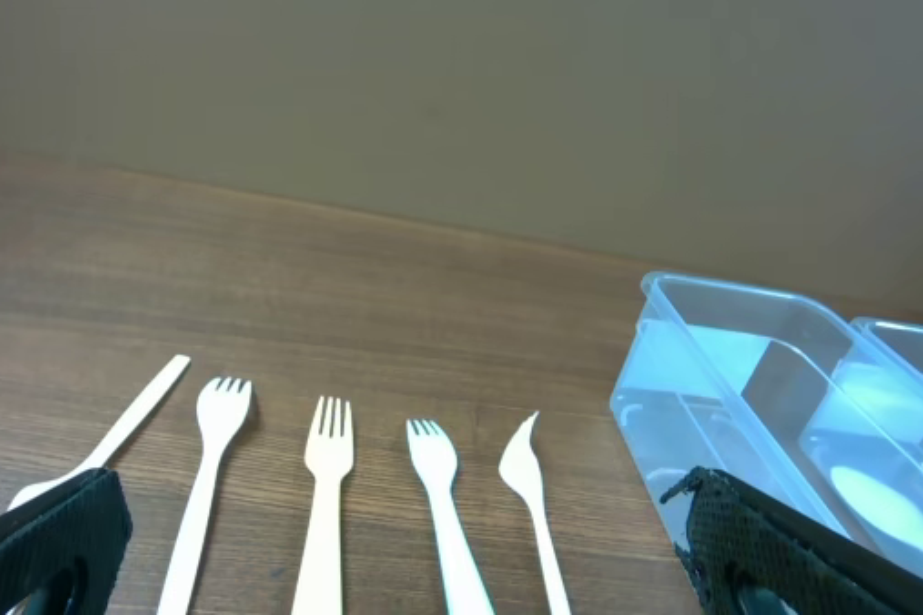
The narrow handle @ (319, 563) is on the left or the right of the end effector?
Looks like left.
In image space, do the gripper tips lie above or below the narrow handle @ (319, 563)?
In the image, the gripper tips are above the narrow handle @ (319, 563).
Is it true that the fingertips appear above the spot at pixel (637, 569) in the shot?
Yes.
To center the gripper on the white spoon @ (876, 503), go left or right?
I'm going with right.
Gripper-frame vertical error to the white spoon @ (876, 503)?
The up/down move of the end effector in its own frame that lines it up with the white spoon @ (876, 503) is 196 millimeters down.
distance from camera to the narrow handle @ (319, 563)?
The narrow handle @ (319, 563) sits about 266 millimeters away.
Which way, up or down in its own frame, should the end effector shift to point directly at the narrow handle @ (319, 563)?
In the end effector's frame, pointing straight at the narrow handle @ (319, 563) requires the gripper to move down.
